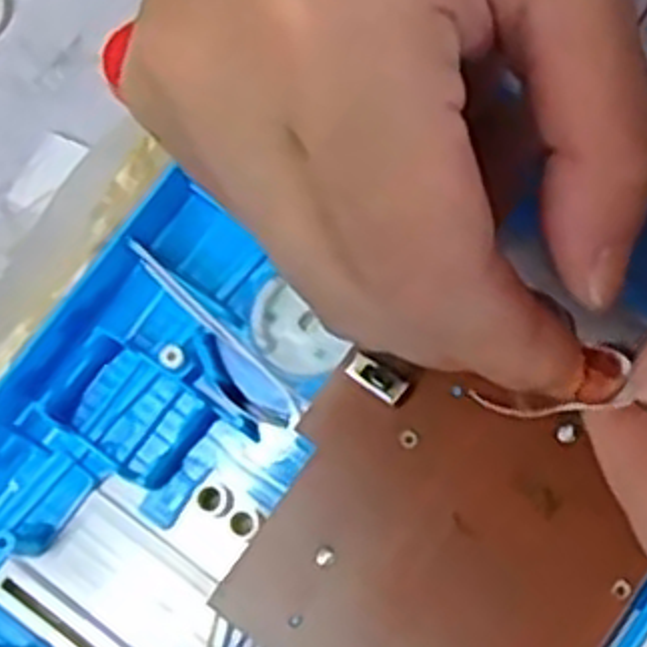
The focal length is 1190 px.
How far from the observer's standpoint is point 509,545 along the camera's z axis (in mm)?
237

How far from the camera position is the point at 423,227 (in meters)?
0.175

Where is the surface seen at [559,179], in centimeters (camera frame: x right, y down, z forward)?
(3.9, -2.4, 19.5)

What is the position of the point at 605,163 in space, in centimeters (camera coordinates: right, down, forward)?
(4.6, -2.6, 18.9)

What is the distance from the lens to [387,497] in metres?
0.240

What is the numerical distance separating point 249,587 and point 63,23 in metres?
0.162

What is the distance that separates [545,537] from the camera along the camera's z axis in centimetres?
23.7

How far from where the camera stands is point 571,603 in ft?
0.766

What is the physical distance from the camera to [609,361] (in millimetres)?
209

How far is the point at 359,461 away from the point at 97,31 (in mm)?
145

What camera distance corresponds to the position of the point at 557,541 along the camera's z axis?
0.236 metres

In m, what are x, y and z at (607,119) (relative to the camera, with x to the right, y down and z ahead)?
(0.046, -0.033, 0.188)

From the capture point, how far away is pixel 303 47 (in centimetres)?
16.3

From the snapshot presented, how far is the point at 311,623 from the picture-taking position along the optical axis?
237 mm
